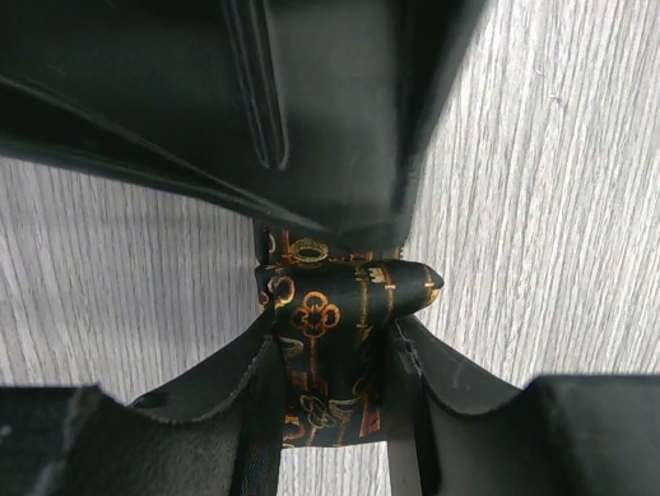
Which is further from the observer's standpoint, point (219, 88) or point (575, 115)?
point (575, 115)

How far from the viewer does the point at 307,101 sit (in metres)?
0.07

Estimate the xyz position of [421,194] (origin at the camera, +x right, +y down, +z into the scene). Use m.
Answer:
(0.028, -0.016, 0.150)

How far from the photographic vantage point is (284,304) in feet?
0.35

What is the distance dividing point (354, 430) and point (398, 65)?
85mm

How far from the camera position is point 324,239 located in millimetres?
92

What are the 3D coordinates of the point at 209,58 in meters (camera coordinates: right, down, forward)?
(-0.015, -0.023, 0.061)

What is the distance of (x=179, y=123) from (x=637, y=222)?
0.15 metres

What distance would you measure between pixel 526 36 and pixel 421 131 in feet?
0.28

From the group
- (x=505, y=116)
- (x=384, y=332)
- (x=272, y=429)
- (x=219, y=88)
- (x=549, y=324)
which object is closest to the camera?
(x=219, y=88)

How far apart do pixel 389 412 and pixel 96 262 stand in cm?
9.7

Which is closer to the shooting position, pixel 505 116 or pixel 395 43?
pixel 395 43

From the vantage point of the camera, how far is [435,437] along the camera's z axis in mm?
61

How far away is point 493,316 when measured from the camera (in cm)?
16.8

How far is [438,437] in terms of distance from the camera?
59 mm

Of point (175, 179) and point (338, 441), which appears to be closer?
point (175, 179)

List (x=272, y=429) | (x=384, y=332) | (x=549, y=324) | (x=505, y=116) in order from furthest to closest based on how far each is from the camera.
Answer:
1. (x=549, y=324)
2. (x=505, y=116)
3. (x=384, y=332)
4. (x=272, y=429)

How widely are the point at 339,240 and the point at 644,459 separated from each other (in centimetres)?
6.6

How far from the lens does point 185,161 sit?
0.07m

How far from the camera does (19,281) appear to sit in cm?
15.1

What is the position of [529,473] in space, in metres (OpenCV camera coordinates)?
(0.017, 0.019, 0.041)

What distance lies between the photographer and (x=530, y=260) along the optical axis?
161mm

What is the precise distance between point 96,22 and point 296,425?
0.09 m
